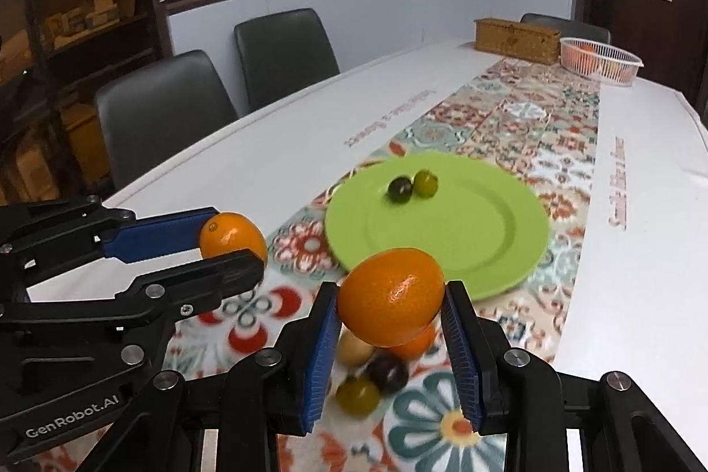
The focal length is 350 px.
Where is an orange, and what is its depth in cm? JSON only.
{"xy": [391, 296], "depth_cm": 10.7}
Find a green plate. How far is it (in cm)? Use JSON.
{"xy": [483, 226], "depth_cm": 34.7}
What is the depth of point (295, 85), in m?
1.16
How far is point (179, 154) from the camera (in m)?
0.51
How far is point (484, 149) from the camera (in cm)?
49.0
